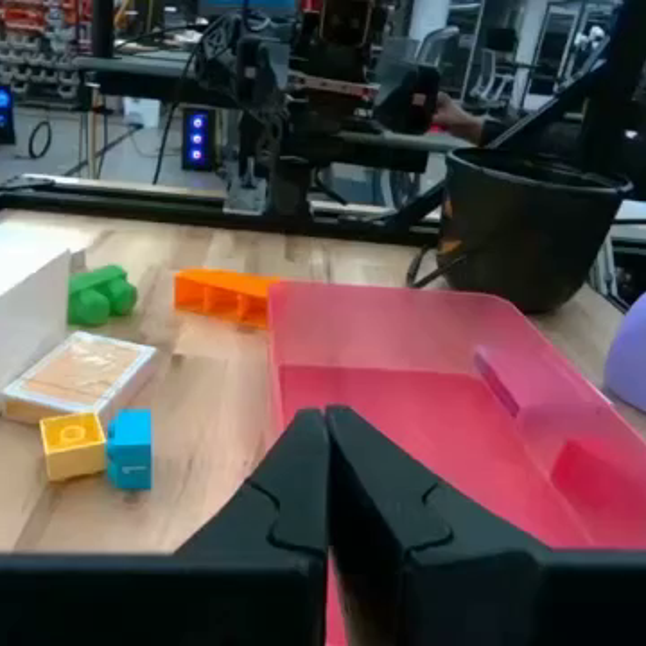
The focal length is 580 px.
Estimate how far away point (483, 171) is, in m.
0.527
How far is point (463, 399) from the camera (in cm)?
43.2
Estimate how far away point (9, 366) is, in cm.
36.8
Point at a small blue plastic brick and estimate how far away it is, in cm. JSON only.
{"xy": [128, 436], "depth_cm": 31.1}
